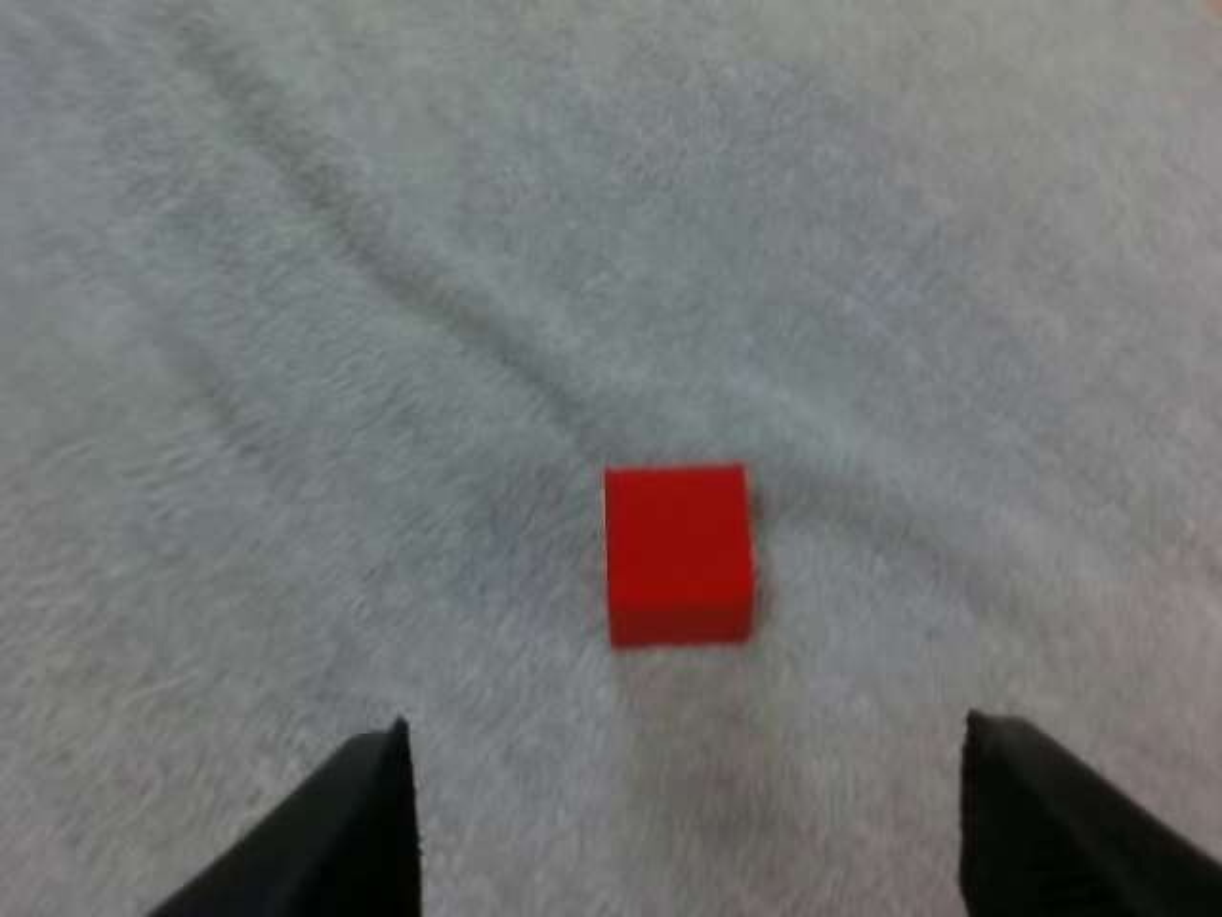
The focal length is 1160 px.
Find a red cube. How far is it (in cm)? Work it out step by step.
Pixel: (680, 581)
Edges: (676, 469), (682, 642)
Apparent span = sqrt((682 - 676)^2 + (642 - 469)^2) = 173 px
True span ≈ 4.9 cm
Distance from the camera = focal length * true span / apparent span = 1160 * 4.9 / 173 = 32.9 cm
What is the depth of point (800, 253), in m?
0.39
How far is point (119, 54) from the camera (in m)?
0.43
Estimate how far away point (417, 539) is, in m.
0.35
